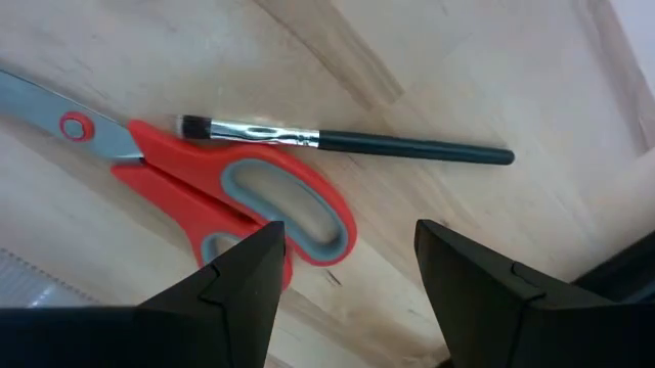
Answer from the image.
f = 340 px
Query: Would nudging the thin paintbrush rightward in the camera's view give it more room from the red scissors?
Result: Yes
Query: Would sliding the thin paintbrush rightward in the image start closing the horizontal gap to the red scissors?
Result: No
